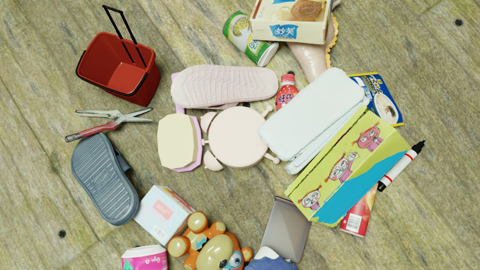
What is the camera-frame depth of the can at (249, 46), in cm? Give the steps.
Edges: (227, 19), (271, 58)
Actual size across the line of sight ≈ 13.4 cm
Apparent size = sqrt((271 - 227)^2 + (58 - 19)^2) = 59 px
Focal length ≈ 340 px
Depth = focal length * actual size / apparent size = 340 * 13.4 / 59 = 77.2 cm
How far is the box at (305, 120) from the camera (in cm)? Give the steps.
Edges: (274, 154), (350, 78)
Actual size across the line of sight ≈ 21.2 cm
Apparent size = sqrt((350 - 274)^2 + (154 - 78)^2) = 107 px
Depth = focal length * actual size / apparent size = 340 * 21.2 / 107 = 67.4 cm
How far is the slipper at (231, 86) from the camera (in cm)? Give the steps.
Edges: (170, 86), (278, 86)
Actual size across the line of sight ≈ 23.9 cm
Apparent size = 278 - 170 = 108 px
Depth = focal length * actual size / apparent size = 340 * 23.9 / 108 = 75.2 cm
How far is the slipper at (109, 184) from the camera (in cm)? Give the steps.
Edges: (80, 139), (133, 216)
Actual size across the line of sight ≈ 19.7 cm
Apparent size = sqrt((133 - 80)^2 + (216 - 139)^2) = 93 px
Depth = focal length * actual size / apparent size = 340 * 19.7 / 93 = 72.0 cm
